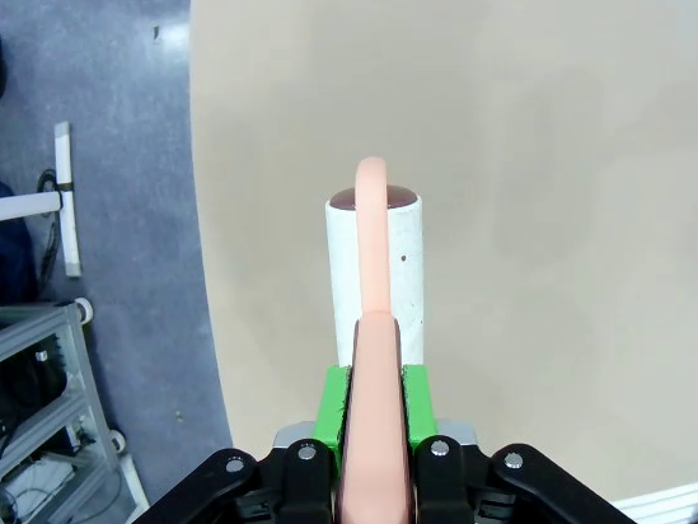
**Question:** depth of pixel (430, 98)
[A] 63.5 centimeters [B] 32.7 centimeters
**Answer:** [B] 32.7 centimeters

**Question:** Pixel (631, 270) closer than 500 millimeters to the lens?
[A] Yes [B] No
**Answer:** [A] Yes

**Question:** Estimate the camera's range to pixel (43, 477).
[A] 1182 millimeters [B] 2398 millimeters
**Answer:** [A] 1182 millimeters

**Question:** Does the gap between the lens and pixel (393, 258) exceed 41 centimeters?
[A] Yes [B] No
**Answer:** [B] No

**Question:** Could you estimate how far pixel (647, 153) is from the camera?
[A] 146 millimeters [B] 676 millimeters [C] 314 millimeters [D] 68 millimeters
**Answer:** [C] 314 millimeters

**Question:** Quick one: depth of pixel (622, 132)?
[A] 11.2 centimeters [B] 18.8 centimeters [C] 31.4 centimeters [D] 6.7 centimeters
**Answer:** [C] 31.4 centimeters

